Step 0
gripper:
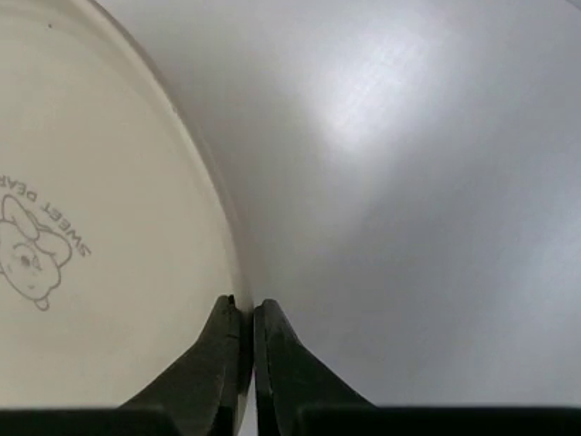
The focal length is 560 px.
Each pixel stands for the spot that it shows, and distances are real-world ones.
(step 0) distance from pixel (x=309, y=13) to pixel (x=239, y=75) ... 41 mm
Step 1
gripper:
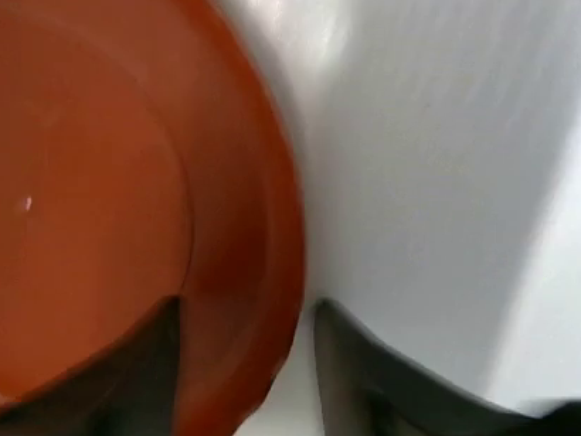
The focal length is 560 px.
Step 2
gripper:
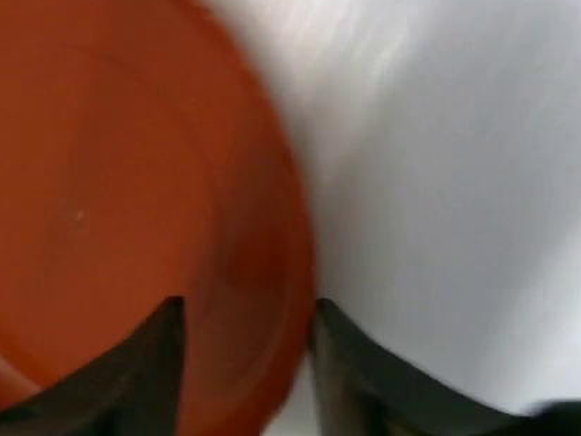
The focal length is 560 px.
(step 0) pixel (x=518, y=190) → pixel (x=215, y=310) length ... 162 mm
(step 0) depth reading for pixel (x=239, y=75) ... 258 mm
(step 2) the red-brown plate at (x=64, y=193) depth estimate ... 172 mm
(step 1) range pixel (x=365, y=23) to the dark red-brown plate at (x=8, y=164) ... 95 mm
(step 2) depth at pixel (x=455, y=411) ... 74 mm
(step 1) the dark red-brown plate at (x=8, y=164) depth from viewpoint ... 139 mm
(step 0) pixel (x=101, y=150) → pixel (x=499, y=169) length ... 166 mm
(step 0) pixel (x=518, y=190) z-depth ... 240 mm
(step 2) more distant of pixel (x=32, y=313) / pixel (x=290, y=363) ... pixel (x=32, y=313)
